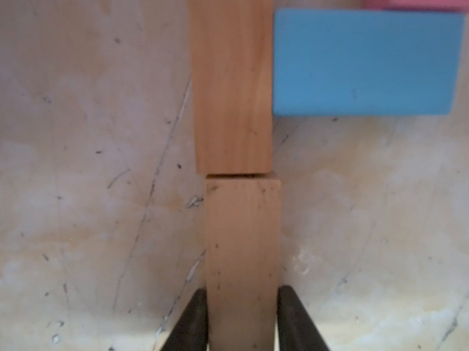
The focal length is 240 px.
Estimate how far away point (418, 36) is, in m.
0.070
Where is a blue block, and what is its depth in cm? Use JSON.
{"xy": [358, 61], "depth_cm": 7.0}
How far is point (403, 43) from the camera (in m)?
0.070
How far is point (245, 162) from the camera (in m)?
0.075
